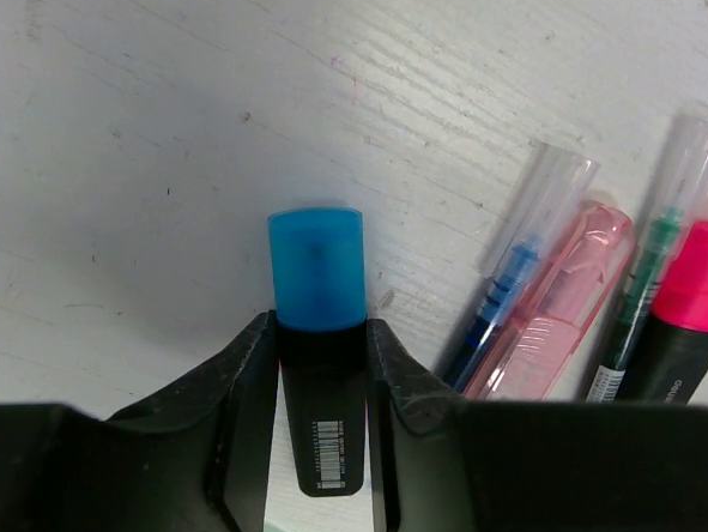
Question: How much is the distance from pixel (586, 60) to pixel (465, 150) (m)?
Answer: 0.040 m

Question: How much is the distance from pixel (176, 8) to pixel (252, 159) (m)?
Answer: 0.040 m

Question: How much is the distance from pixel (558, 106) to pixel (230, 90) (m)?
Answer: 0.091 m

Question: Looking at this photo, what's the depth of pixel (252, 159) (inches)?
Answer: 5.1 in

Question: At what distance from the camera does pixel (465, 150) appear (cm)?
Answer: 13.5 cm

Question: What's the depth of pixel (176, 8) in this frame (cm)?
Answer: 11.3 cm

